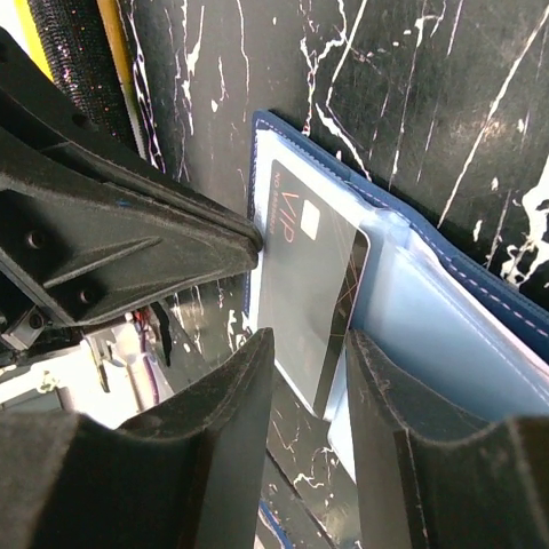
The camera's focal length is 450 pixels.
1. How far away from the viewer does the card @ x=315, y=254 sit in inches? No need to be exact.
It's 6in away.
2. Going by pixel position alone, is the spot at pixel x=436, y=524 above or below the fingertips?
The spot at pixel x=436, y=524 appears below the fingertips in the shot.
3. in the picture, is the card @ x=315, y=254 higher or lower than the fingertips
The card @ x=315, y=254 is higher in the picture.
